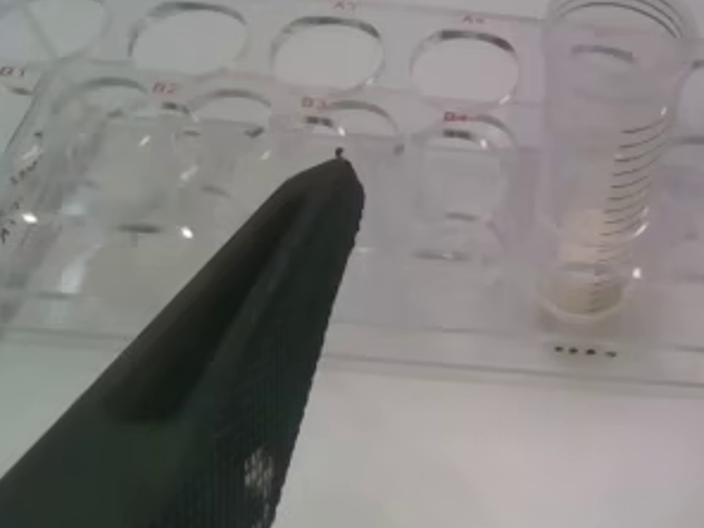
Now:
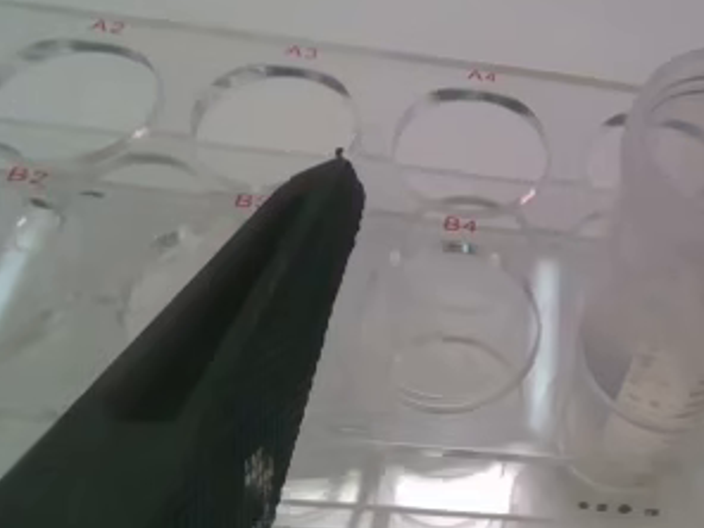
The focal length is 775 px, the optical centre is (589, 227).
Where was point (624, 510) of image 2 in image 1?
[590, 353]
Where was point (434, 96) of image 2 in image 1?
[439, 35]
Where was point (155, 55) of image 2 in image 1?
[244, 11]
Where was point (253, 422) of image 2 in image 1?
on the gripper
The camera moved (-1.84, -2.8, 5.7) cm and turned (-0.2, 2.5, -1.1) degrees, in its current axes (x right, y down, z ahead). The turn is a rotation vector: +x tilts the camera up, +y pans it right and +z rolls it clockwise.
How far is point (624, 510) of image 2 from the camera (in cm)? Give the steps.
In image 1: (590, 353)
Lens distortion: small
With the camera's turn undone = (590, 353) rotated by (0.2, -2.5, 1.1) degrees = (554, 350)
Parallax in y = 350 - 510 = -160 px
Pixels from centre = 350 - 227 = 123 px
Depth = (focal length * move down - pixels from centre * move ahead) / parallax = (775 * (-2.8) - 123 * 5.7) / (-160) = (-2170 - 701.1) / (-160) = -2871.1 / (-160) = 17.9 cm
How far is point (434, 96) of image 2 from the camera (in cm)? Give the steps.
In image 1: (439, 35)
Lens distortion: small
With the camera's turn undone = (439, 35) rotated by (0.2, -2.5, 1.1) degrees = (407, 27)
Parallax in y = 27 - 96 = -69 px
Pixels from centre = 27 - 227 = -200 px
Depth = (focal length * move down - pixels from centre * move ahead) / parallax = (775 * (-2.8) - (-200) * 5.7) / (-69) = (-2170 - (-1140)) / (-69) = -1030 / (-69) = 14.9 cm
